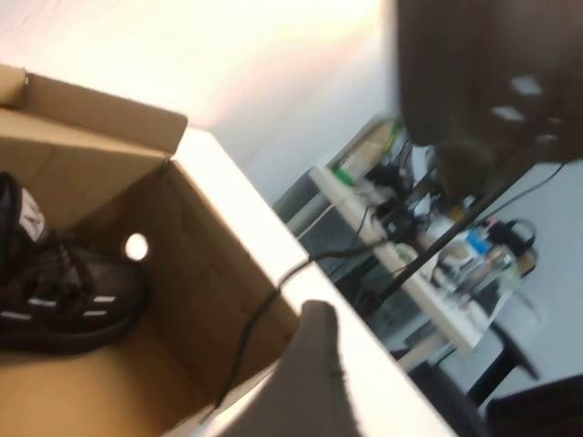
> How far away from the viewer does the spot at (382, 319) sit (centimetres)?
Roughly 288.9 cm
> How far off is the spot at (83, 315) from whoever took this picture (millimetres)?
Roughly 410 mm
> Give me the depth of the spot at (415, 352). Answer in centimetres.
Roughly 152.7 cm
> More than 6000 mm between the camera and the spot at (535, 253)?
No
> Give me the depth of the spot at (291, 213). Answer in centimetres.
Roughly 162.2 cm
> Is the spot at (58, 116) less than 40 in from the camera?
Yes
